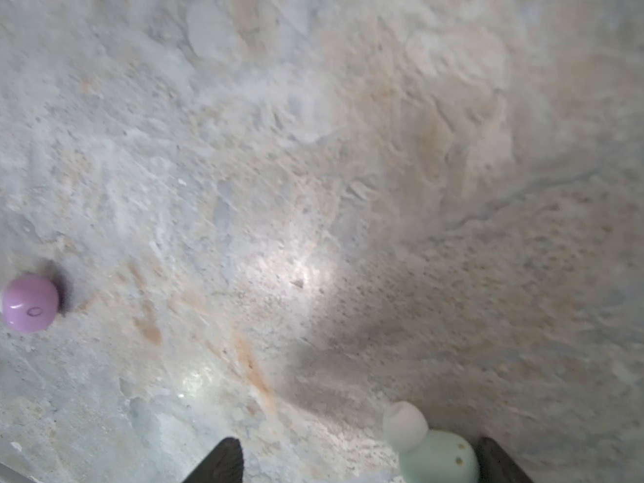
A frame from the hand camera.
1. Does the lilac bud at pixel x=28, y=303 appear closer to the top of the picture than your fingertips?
yes
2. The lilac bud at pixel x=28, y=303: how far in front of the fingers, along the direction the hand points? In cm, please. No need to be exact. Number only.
4
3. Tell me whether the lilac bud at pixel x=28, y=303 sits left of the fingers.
yes
